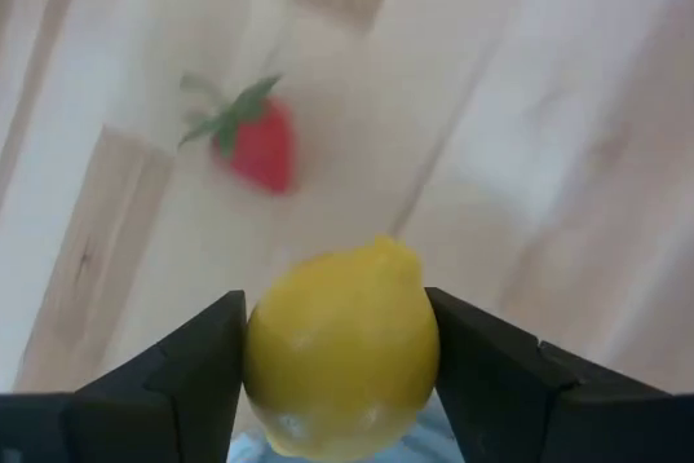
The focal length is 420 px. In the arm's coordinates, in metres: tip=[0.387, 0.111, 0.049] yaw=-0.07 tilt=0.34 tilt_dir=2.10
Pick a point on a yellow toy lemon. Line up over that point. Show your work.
Yellow toy lemon: at (343, 345)
Going straight down, the gripper lands at: (334, 302)
Gap right in the image: about 0.005 m
Gap up in the image: about -0.002 m
Image right, in the arm's axes = (cos(yaw), sin(yaw)) = (cos(-0.07), sin(-0.07)) = (0.998, -0.070)
Image up, in the arm's axes = (-sin(yaw), cos(yaw)) = (0.070, 0.998)
Move = gap right * image right + gap up * image up = 0.005 * (0.998, -0.070) + (-0.002) * (0.070, 0.998) = (0.005, -0.002) m
New position = tip + move = (0.387, 0.111) + (0.005, -0.002) = (0.392, 0.109) m
Distance to move = sqrt(0.005^2 + (-0.002)^2) = 0.005 m
Lined up already (within 0.02 m)? 0.005 < 0.02, so yes
